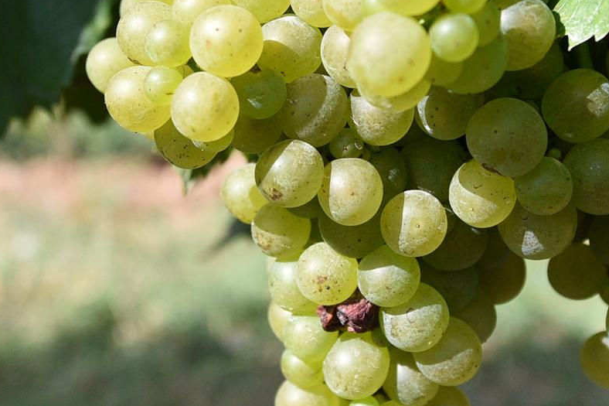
Prompt: What's the depth of the grape cluster at (414,177) in this frame? Answer in mm. A rough figure will do. Just the number.
Response: 249

Prompt: Estimate how far from the lens the green grape at (507,136) is. Answer in mm. A rough figure will do. Just the number.
Response: 230

Prompt: What depth would a depth sensor at the camera report for the point at (425,234)? Answer in mm. A rough figure will do. Just the number.
Response: 240

Prompt: What distance is the point at (297,65) from the camera at? Answer in mm. A rough figure will do. Just the number.
Response: 241

Prompt: Does the point at (420,171) fall at a range of less than 100 mm from the camera? Return a boolean.
Response: false

Prompt: What is the direct line distance between the grape cluster at (414,177) and the point at (297,65)? Answer in mm. A rough figure will do. Just the number.
Response: 29

Prompt: Estimate depth: the point at (408,364). Answer in mm. A rough figure will do. Just the number.
Response: 264

